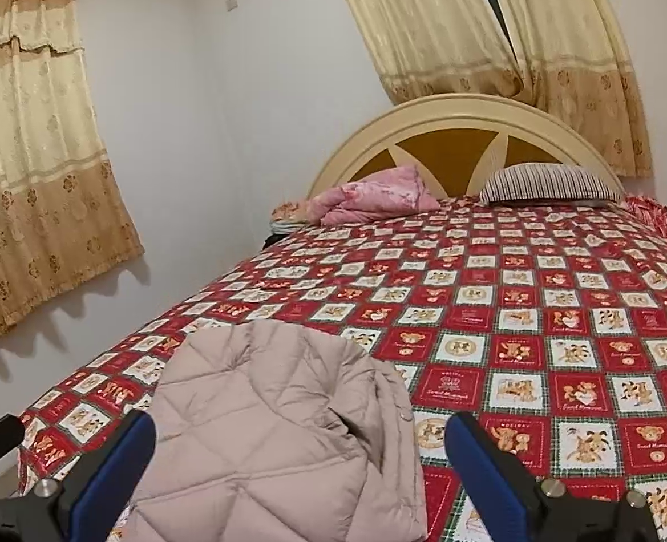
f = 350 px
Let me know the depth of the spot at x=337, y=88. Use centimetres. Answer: 179.9 centimetres or so.
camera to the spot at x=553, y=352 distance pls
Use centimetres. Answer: Depth: 43.5 centimetres.
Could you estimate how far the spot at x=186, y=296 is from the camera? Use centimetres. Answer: Around 188.6 centimetres.
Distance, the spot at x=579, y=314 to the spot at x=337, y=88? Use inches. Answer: 68.5 inches
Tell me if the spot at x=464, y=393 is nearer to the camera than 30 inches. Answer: Yes
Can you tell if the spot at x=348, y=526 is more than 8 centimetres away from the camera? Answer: Yes
